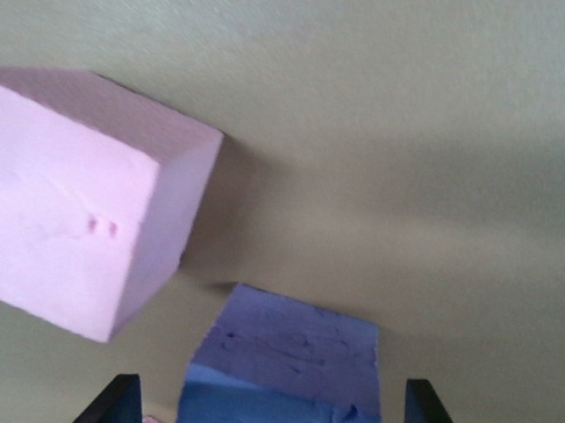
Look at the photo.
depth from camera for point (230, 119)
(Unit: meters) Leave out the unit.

0.175

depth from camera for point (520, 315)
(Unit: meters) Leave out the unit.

0.176

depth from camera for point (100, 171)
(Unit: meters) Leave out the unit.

0.123

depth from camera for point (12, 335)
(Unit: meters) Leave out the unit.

0.220

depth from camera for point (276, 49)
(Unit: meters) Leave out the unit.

0.165

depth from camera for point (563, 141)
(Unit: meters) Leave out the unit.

0.157

